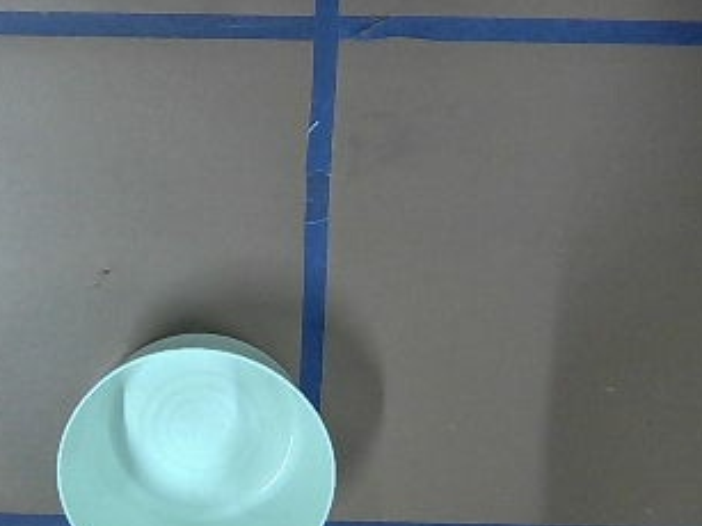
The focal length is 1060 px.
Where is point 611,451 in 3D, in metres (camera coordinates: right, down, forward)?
(0.119, 0.087, 0.507)

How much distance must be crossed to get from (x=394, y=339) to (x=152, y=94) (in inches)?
5.99

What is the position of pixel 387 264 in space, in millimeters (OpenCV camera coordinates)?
(16, 0, 469)

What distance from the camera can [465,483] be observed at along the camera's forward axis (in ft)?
1.660

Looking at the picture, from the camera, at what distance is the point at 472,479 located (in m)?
0.505

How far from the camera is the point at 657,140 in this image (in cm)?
46.2

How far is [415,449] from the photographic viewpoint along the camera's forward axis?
1.634ft

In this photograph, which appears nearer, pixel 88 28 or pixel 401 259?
pixel 88 28

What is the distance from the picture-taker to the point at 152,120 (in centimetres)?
44.0

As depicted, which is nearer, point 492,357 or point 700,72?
point 700,72

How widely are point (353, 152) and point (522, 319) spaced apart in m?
0.108

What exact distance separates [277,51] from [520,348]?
0.172m

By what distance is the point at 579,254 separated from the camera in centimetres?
47.5

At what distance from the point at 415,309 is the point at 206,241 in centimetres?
9.7

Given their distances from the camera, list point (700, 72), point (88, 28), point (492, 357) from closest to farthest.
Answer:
point (88, 28) < point (700, 72) < point (492, 357)

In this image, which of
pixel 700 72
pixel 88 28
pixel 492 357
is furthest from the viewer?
pixel 492 357

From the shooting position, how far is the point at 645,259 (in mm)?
478

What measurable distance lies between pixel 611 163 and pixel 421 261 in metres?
0.090

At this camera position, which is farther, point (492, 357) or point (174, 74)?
point (492, 357)

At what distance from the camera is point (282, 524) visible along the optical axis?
469 millimetres

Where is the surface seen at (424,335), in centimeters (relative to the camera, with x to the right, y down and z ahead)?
(3.2, 3.2, 48.1)

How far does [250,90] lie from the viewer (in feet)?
1.444

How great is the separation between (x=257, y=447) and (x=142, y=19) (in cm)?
19.6
